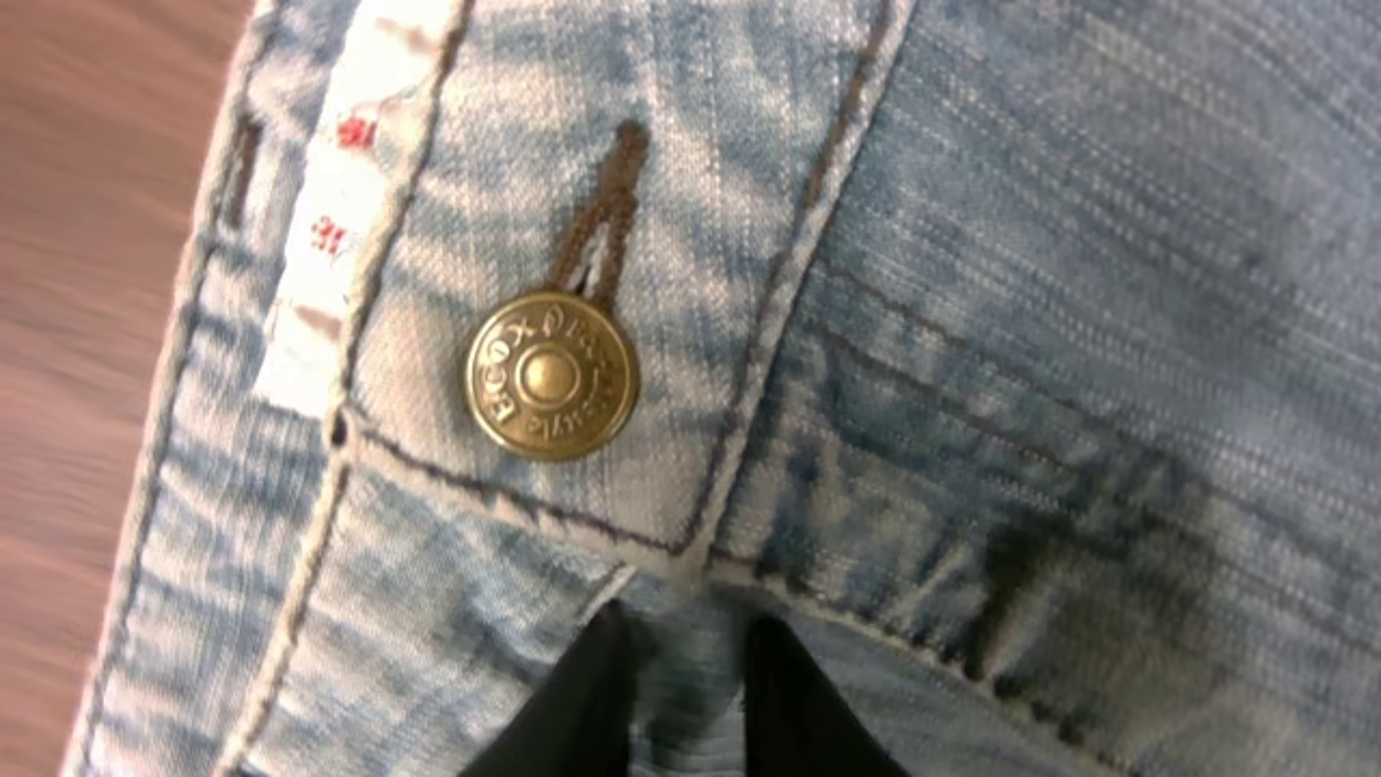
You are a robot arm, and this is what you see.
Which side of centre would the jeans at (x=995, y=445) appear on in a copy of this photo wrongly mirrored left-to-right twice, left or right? right
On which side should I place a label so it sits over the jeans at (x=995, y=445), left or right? right
